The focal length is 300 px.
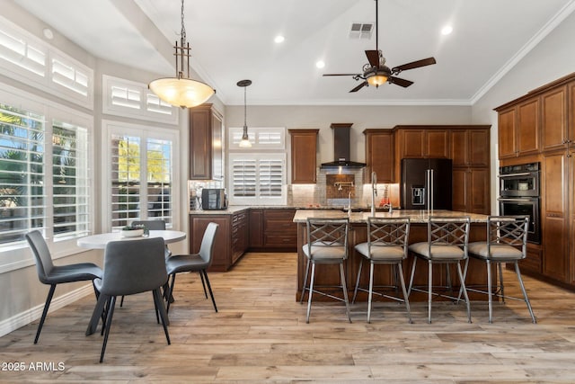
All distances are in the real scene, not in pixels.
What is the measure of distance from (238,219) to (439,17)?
4.51 meters

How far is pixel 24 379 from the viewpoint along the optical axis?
79.4 inches

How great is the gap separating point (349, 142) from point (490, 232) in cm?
381

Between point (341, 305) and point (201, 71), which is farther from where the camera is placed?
point (201, 71)

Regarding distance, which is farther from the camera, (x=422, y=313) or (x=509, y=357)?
(x=422, y=313)

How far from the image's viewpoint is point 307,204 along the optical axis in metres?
6.70

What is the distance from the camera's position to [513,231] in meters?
2.98

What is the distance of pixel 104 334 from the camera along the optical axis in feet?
7.84

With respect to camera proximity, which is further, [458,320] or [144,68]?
[144,68]

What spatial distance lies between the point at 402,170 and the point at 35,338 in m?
5.84

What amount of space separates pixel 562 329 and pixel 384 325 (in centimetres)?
158

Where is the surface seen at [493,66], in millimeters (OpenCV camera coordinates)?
(3845, -2345, 5629)

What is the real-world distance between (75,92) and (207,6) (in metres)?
1.82

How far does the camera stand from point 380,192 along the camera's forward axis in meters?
6.70

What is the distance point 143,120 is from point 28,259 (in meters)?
2.19

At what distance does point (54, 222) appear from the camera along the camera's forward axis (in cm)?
326

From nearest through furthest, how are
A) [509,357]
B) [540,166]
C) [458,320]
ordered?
1. [509,357]
2. [458,320]
3. [540,166]

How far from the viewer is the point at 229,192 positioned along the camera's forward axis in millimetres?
6711

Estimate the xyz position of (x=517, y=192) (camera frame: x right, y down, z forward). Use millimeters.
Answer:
(3408, 13, 4465)

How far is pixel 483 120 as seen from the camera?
20.6ft

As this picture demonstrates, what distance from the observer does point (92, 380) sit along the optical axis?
2.00 metres

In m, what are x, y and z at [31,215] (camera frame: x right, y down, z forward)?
(-2.50, 0.23, 2.95)

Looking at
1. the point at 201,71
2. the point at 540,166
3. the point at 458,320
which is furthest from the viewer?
the point at 201,71
